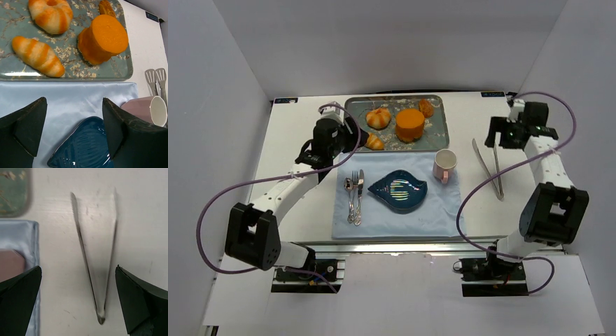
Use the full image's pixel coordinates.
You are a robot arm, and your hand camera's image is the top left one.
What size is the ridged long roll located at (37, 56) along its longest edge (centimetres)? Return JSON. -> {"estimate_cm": 12.9}
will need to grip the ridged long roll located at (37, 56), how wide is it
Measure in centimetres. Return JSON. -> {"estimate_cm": 6.0}
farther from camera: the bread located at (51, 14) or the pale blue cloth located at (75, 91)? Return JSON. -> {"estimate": "pale blue cloth"}
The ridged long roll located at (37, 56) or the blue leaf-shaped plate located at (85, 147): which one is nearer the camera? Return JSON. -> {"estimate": "ridged long roll"}
